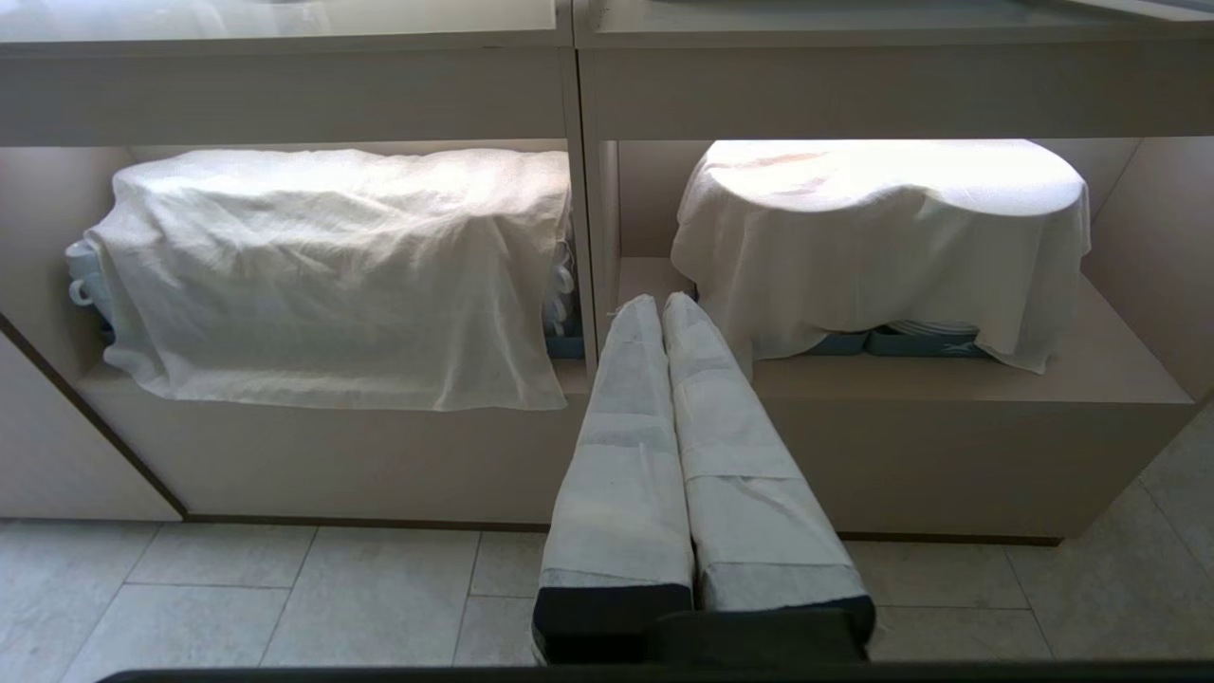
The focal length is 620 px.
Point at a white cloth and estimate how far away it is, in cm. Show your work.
Pixel: (326, 276)
Endpoints: (106, 280), (548, 280)
Span in the image = 548 - 106 = 442 px
True span ≈ 66.5 cm
Depth = focal length · true span / span in the image = 620 · 66.5 / 442 = 93.3 cm
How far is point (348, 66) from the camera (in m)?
0.58
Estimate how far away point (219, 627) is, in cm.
107.8
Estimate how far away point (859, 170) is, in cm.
83.4
